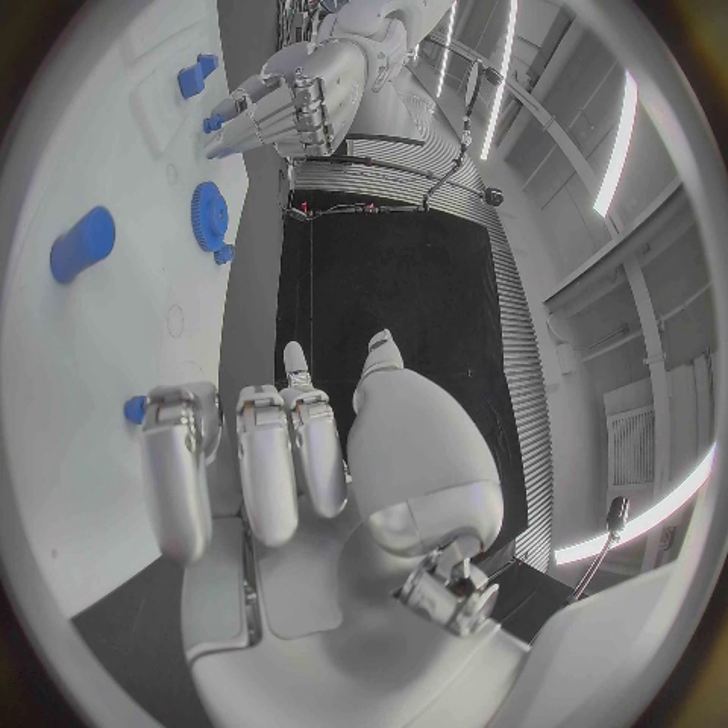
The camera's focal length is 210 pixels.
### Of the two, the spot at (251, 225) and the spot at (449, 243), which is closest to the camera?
the spot at (251, 225)

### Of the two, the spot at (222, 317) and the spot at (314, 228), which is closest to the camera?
the spot at (222, 317)

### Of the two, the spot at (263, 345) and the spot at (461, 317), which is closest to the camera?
the spot at (263, 345)

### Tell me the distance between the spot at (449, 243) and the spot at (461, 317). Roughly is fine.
39 cm

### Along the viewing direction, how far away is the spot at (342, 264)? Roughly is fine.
104 cm

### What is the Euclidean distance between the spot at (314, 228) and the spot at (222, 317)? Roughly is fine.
97 cm

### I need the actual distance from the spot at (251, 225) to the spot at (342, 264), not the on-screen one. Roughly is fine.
74 cm

